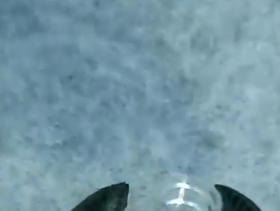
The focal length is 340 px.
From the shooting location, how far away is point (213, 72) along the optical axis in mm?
114

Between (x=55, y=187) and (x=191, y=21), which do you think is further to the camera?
(x=55, y=187)

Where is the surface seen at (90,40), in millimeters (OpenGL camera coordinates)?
(-16, 21, -115)

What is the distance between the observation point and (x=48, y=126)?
12.7 cm

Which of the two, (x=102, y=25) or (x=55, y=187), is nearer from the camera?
(x=102, y=25)

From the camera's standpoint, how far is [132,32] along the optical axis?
11.2cm

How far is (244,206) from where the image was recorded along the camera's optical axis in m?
0.103

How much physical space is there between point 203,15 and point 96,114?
0.164 ft

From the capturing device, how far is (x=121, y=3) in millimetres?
110

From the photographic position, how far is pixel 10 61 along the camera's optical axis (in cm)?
12.0

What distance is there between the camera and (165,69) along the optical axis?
0.115m

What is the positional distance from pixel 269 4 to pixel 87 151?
0.081 metres

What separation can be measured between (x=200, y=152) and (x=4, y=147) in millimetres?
74

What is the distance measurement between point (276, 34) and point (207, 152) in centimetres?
4.8

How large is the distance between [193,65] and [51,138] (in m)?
0.059

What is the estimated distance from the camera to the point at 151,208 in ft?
0.426

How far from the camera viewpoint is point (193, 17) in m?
0.109

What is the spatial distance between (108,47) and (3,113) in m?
0.046

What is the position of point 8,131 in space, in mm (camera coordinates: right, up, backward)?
(-49, -10, -129)

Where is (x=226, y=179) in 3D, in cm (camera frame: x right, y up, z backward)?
(3.4, -2.9, -12.8)
